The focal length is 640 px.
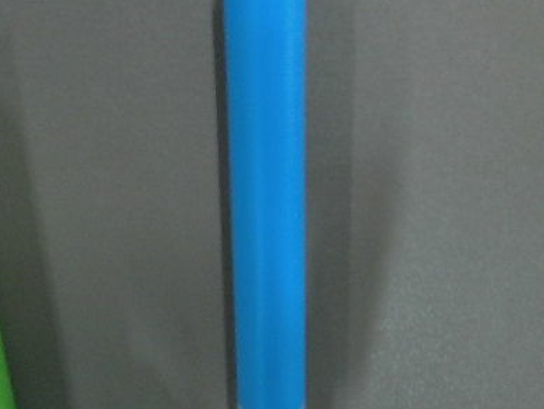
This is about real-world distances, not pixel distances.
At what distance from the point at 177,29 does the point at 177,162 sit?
1.10 inches

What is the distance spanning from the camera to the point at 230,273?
147mm

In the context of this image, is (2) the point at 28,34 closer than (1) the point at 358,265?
Yes

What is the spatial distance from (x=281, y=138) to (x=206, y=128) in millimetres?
19

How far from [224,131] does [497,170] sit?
62 mm

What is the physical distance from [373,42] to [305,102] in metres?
0.019

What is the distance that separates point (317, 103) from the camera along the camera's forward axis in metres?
0.139

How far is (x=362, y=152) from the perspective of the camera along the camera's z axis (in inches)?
5.64

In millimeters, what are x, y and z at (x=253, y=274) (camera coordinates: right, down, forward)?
(-4, 15, 135)

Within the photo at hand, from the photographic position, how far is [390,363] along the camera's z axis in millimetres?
158

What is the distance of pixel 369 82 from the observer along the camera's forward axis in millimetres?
139

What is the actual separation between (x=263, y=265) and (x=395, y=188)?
36 mm

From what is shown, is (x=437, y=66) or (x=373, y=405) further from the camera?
(x=373, y=405)

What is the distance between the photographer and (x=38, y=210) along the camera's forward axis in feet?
0.450

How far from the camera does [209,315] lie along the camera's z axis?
0.489 ft

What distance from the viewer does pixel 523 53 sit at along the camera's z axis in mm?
142

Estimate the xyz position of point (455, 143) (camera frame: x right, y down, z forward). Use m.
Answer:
(0.041, -0.014, 0.146)

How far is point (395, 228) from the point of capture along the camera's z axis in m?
0.149

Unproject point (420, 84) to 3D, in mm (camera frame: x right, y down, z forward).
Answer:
(32, -26, 141)

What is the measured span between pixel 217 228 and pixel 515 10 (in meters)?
0.079

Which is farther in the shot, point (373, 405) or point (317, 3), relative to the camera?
point (373, 405)
